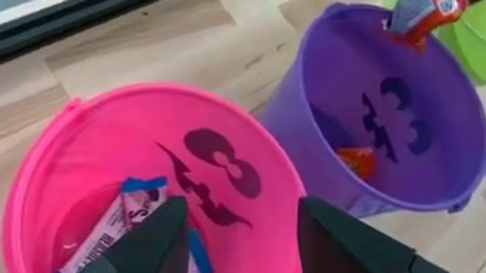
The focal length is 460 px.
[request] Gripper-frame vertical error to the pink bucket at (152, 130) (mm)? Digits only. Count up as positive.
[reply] -35
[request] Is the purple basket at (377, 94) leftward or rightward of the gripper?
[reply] right
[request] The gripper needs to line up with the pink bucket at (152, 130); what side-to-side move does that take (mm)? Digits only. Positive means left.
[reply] 40
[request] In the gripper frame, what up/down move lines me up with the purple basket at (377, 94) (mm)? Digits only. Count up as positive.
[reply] -42
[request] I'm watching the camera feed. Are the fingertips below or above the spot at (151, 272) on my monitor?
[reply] above
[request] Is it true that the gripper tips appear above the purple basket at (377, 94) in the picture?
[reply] no
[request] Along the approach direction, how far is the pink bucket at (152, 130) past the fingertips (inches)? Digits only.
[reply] 6.3
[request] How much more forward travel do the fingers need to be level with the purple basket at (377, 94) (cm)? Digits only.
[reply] 27.1
